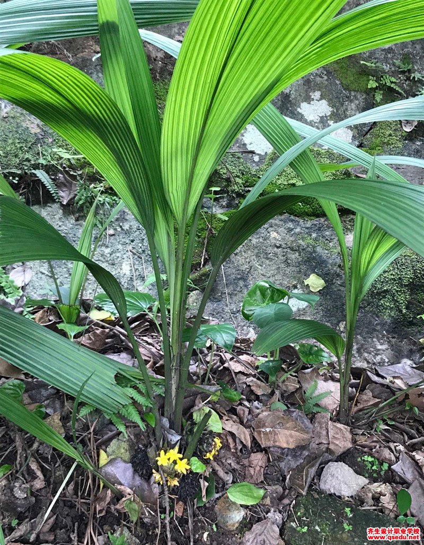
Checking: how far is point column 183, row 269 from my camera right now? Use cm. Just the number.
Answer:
48.1
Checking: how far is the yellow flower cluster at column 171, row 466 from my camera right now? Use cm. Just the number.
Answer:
49.2
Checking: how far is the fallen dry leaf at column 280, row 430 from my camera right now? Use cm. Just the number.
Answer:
57.7
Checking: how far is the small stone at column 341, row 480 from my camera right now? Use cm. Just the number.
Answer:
56.6
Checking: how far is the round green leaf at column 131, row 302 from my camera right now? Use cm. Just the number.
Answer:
56.4
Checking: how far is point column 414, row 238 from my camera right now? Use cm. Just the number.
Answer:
27.6
